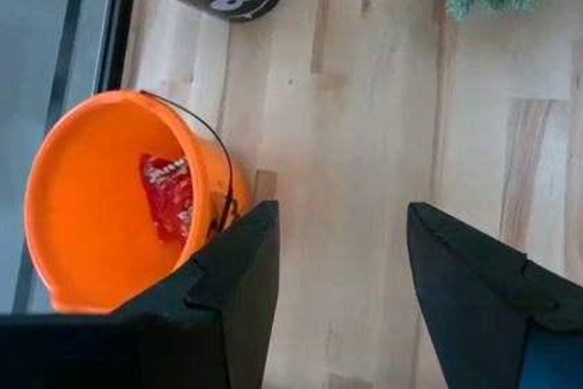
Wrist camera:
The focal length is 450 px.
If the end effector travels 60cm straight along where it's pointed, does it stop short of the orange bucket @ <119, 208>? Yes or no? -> no
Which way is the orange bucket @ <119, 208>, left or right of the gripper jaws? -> left
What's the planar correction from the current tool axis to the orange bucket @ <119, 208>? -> 18.1cm to the left, then 14.3cm down
